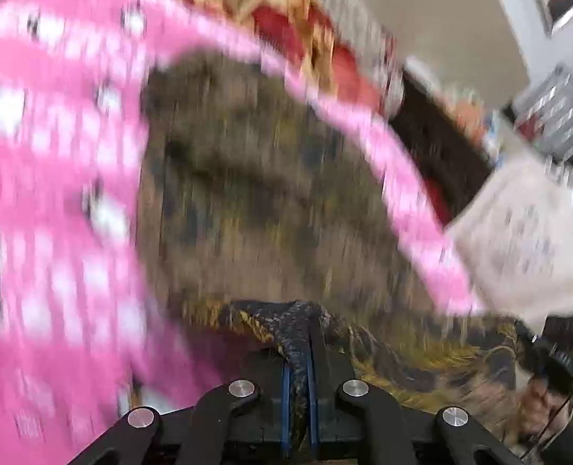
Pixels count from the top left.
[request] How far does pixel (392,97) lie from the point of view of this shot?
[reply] 133.0cm
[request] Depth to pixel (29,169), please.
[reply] 16.5cm
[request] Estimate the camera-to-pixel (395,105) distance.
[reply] 136.2cm
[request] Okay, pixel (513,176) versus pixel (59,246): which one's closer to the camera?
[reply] pixel (59,246)
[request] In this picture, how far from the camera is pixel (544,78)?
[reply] 172.9cm
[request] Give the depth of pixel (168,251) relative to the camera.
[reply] 21.9cm
